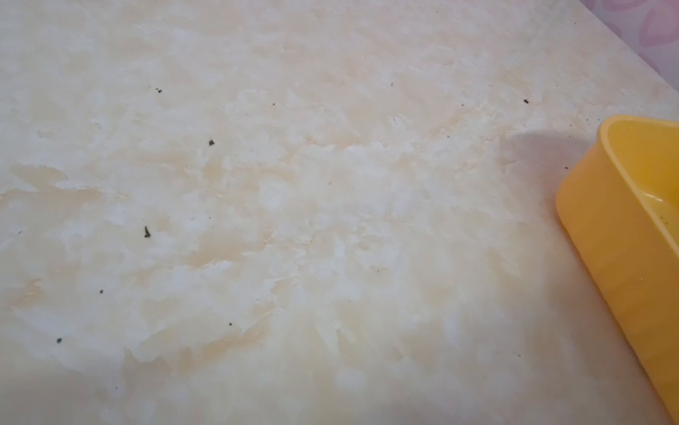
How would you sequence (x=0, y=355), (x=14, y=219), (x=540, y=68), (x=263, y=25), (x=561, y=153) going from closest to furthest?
(x=0, y=355) → (x=14, y=219) → (x=263, y=25) → (x=561, y=153) → (x=540, y=68)

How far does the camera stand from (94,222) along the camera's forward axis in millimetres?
228

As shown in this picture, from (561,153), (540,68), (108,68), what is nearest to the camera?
(108,68)

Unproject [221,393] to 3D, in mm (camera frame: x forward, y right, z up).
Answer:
(197, -58, -82)

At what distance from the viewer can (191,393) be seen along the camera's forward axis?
19.3 cm

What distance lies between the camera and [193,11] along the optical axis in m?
0.375

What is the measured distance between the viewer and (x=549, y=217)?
364 millimetres

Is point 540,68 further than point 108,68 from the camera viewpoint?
Yes

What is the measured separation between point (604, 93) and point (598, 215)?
10.86 inches

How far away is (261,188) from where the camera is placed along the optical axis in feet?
0.927

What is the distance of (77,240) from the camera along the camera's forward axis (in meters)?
0.219

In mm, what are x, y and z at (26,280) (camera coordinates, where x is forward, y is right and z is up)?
(198, -156, -31)

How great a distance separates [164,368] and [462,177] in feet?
0.861

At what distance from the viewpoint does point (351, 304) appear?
252mm

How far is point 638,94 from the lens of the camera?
56.7 centimetres

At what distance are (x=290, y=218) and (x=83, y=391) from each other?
0.482 ft

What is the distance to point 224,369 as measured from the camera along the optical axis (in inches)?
8.06

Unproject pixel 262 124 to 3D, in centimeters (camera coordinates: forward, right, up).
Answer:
(31.9, -5.8, 5.9)

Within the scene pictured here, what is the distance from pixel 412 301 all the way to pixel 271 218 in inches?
3.99

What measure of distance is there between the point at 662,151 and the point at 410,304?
277 mm

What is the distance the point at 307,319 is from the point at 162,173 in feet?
0.411

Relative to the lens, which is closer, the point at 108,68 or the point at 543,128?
the point at 108,68

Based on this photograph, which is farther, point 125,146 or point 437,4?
point 437,4
